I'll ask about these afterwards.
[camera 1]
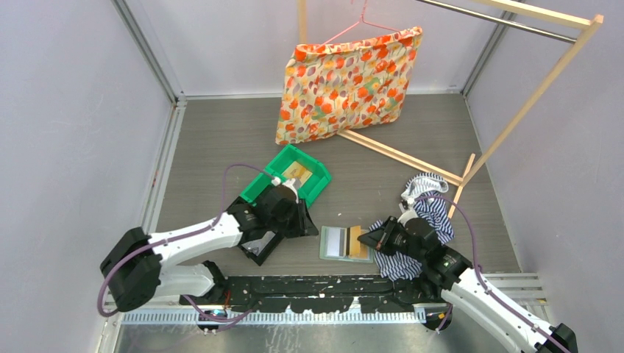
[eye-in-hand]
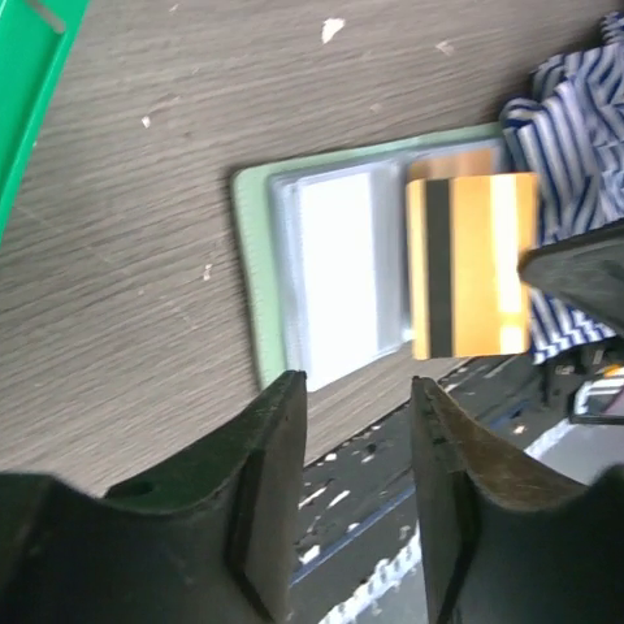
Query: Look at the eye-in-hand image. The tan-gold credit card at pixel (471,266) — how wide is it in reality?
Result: ~0.048 meters.
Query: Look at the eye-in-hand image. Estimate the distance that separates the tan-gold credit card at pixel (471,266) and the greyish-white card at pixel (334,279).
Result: ~0.061 meters.
